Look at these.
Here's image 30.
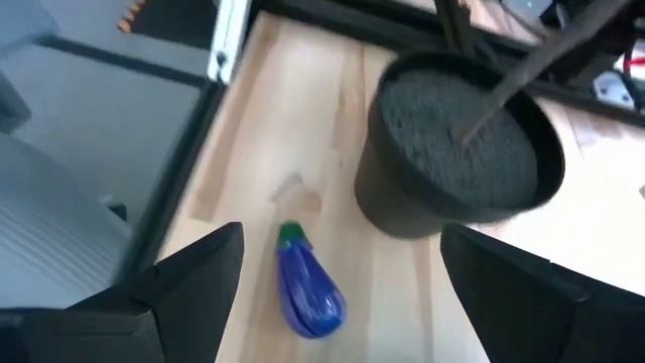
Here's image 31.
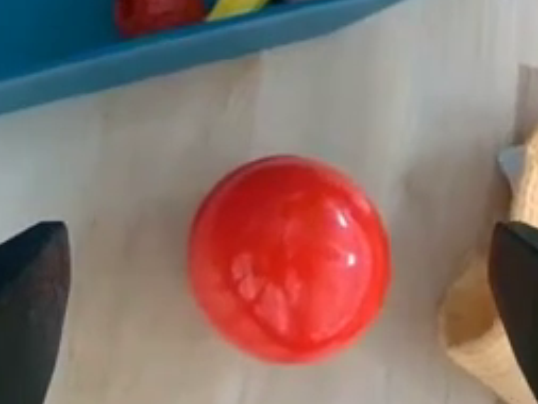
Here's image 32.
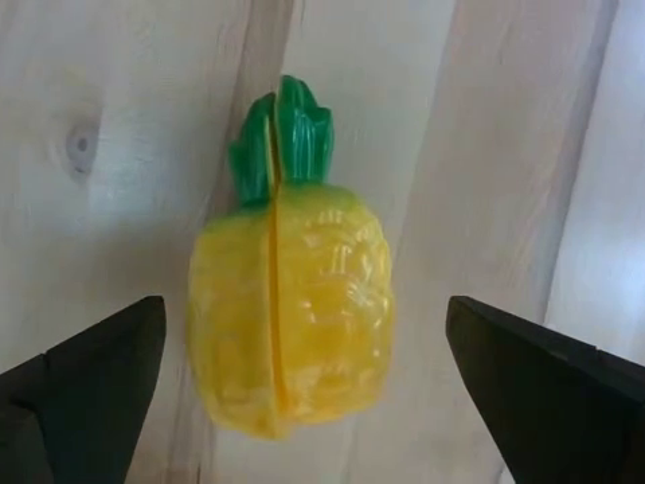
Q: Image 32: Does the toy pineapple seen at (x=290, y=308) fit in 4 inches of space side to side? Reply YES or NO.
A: YES.
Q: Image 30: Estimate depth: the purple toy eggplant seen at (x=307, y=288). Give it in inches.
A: 7.5 inches.
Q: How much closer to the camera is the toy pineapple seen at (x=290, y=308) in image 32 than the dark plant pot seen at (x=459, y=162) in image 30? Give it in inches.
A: 3.9 inches.
